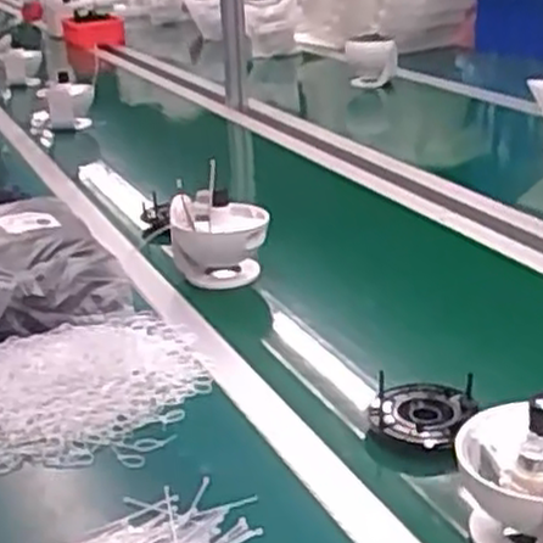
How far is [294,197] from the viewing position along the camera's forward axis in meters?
1.635

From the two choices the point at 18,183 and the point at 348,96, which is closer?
the point at 18,183

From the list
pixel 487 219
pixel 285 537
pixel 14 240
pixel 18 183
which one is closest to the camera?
pixel 285 537

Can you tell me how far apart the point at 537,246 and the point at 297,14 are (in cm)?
149.2

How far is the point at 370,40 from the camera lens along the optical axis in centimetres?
206.3

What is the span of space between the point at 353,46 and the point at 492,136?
0.688m

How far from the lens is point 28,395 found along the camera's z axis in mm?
831

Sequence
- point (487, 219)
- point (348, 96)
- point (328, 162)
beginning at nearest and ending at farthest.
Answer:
point (487, 219), point (328, 162), point (348, 96)

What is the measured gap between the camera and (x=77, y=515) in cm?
69.1

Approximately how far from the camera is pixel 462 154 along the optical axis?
267.6 centimetres

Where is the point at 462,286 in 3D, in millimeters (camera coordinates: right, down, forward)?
(263, 22, 1265)

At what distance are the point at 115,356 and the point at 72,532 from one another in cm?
23.3

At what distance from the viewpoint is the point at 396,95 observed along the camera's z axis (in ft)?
6.938

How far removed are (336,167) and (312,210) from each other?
87 mm

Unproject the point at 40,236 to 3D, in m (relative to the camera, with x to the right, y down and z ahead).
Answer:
(-0.268, -0.040, 1.047)

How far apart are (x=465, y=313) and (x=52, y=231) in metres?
0.580

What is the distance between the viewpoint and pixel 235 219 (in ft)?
3.595

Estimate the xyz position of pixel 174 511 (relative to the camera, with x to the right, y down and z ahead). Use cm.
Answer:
(-7.4, 18.4, 68.1)

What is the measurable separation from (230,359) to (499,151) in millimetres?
1921

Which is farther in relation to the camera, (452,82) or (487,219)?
(452,82)

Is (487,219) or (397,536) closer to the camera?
(397,536)

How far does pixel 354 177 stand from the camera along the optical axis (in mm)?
1571

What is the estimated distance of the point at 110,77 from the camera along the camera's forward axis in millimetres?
2546
